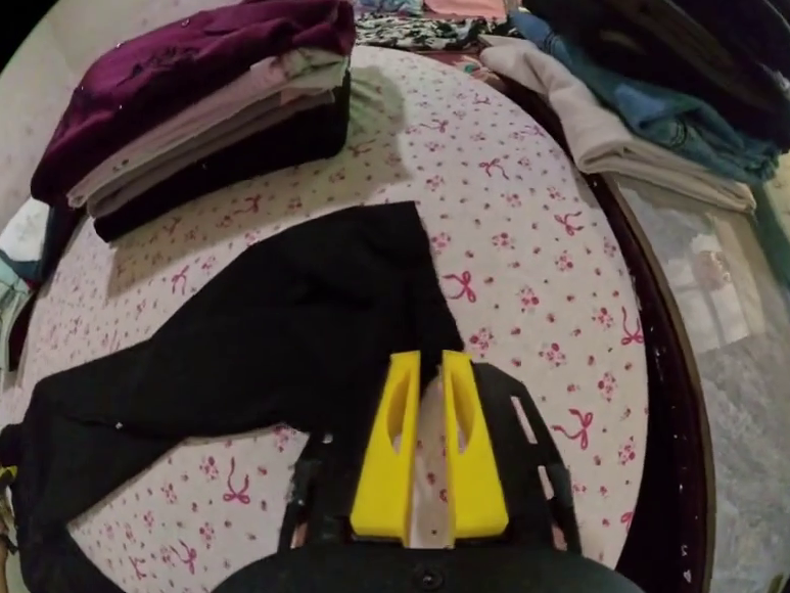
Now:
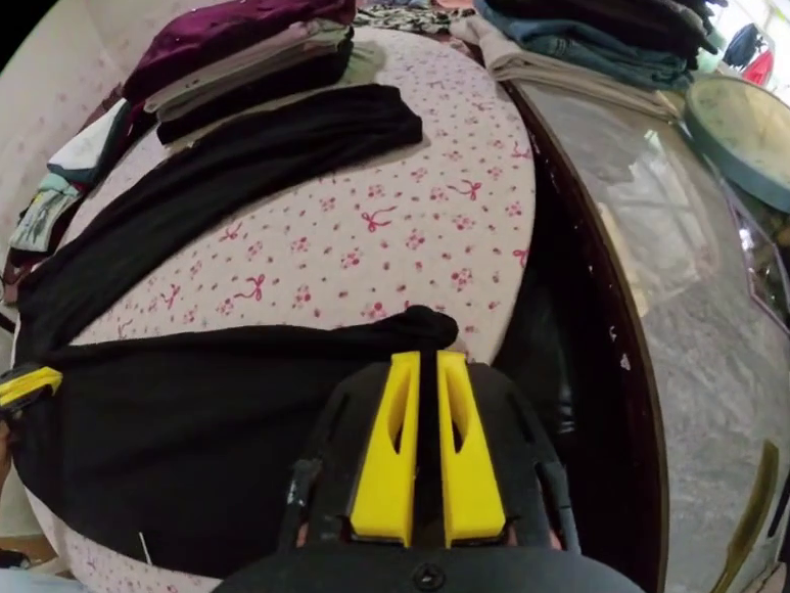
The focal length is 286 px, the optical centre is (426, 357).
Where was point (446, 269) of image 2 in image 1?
hidden
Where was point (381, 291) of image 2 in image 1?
hidden
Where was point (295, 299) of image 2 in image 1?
out of view
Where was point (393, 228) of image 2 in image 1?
hidden
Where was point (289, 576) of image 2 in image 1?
on the gripper
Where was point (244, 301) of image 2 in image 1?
out of view
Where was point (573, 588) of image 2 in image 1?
on the gripper
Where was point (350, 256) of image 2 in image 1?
hidden
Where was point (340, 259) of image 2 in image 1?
hidden
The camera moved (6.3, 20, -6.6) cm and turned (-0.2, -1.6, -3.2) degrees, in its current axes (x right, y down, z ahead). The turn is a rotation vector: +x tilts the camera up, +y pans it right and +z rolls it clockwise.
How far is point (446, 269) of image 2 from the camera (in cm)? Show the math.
In image 1: hidden, so can't triangulate
Depth by eye: about 21.0 cm
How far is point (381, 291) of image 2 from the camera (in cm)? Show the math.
In image 1: hidden, so can't triangulate
Depth by eye: about 20.6 cm
